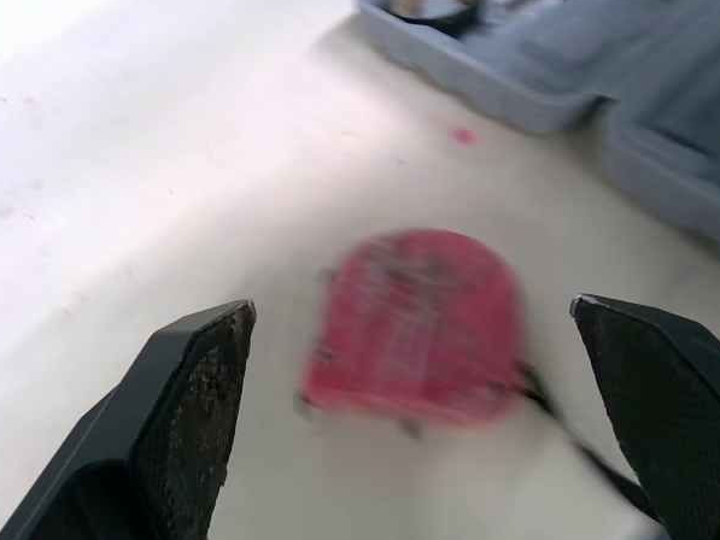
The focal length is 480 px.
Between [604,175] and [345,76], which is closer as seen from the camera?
[604,175]

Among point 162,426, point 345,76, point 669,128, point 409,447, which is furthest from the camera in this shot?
point 345,76

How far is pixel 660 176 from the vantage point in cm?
14.1

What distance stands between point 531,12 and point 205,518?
21.8cm

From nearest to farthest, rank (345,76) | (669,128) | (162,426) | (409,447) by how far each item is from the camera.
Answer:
(162,426), (409,447), (669,128), (345,76)

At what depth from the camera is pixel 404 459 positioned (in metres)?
0.118

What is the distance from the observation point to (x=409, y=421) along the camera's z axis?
12.2 centimetres

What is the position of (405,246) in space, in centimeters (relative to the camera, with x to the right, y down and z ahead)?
(1.4, -0.7, 14.8)

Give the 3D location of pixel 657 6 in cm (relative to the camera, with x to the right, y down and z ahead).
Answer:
(12.0, -10.6, 18.5)

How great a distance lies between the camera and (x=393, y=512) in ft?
0.371

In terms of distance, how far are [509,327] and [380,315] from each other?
0.036m

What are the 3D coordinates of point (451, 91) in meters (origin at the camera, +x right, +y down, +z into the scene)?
(0.037, -0.073, 0.191)

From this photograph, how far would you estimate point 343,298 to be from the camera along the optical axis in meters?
0.140

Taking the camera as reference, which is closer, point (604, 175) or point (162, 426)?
point (162, 426)

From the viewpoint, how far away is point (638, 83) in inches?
6.36

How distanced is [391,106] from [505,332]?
106 mm

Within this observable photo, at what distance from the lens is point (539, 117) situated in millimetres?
168

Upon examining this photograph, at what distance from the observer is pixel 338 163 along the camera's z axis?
17.7 centimetres

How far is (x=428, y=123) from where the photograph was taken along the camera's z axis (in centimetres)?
18.2

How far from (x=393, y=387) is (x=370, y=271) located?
0.122 ft

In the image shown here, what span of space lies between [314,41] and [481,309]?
155 millimetres

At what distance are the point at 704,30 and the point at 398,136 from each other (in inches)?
4.87

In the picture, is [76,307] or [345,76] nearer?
[76,307]
